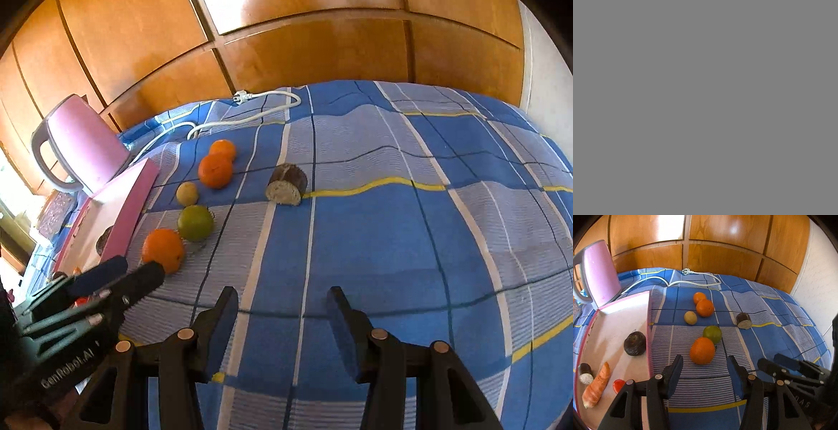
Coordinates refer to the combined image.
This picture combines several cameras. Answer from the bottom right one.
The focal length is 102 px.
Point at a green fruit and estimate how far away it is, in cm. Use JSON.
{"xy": [712, 334], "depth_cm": 16.3}
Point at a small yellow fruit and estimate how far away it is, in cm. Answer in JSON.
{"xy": [690, 317], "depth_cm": 19.5}
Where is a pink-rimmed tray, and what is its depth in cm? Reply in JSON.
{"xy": [622, 317], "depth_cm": 18.9}
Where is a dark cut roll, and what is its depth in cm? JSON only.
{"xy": [744, 320], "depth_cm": 19.8}
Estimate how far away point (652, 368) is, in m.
0.128
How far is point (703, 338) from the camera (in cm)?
14.4
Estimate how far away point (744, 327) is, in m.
0.208
